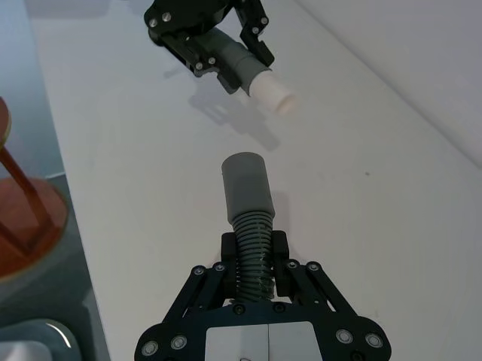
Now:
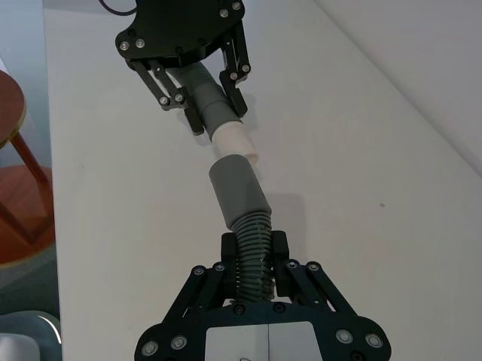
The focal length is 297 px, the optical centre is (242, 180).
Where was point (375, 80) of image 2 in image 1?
[348, 63]
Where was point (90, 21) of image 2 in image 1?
[71, 27]
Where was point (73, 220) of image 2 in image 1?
[85, 215]
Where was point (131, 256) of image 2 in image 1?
[144, 241]
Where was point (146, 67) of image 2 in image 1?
moved
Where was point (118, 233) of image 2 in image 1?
[129, 222]
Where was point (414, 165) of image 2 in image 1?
[390, 137]
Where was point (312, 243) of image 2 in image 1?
[306, 215]
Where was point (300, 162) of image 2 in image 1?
[287, 144]
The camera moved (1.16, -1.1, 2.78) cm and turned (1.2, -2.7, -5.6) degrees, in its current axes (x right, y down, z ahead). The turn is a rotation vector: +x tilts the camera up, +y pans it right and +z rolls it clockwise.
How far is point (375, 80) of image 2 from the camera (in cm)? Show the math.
Same point in image 1: (348, 63)
Lens distortion: small
Without the rotation = (348, 63) rotated by (-1.2, 2.7, 5.6) degrees = (374, 80)
Parallax in x = 374 − 375 = -1 px, too small to triangulate
Depth by eye ≈ 44.9 cm
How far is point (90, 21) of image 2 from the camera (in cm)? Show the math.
Same point in image 1: (71, 27)
Lens distortion: small
Without the rotation = (71, 27) rotated by (-1.2, 2.7, 5.6) degrees = (106, 24)
Parallax in x = 106 − 90 = 16 px
Pixels from centre = 106 − 242 = -136 px
Depth = (focal length × move right − pixels from centre × move ahead) / parallax = (297 × 1.16 − (-136) × 2.78) / 16 = (344.52 − (-378.08)) / 16 = 722.6 / 16 = 45.2 cm
